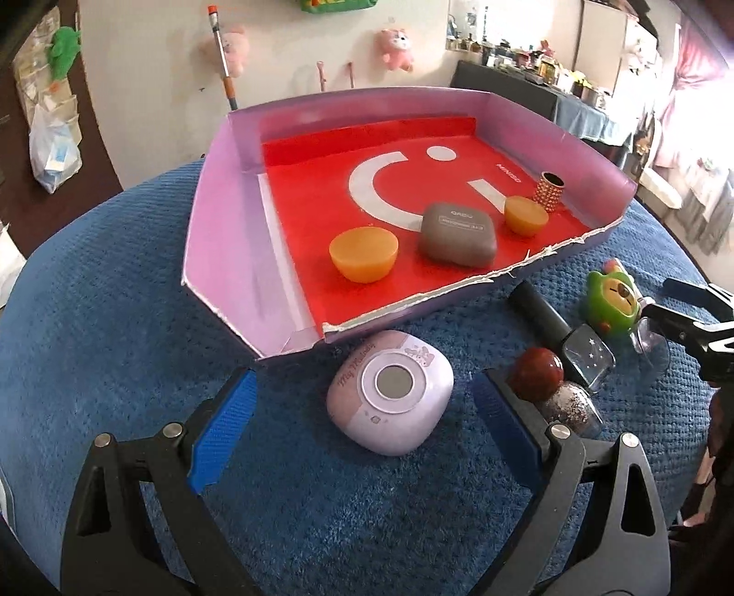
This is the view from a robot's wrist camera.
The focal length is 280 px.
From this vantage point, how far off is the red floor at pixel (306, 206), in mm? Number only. 208
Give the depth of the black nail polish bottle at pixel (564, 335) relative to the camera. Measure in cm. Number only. 12.0
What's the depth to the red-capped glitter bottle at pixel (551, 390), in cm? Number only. 10.1
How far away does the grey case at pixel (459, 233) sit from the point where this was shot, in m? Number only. 0.160
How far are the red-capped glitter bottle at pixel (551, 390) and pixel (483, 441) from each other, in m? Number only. 0.038
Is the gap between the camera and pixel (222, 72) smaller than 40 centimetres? no
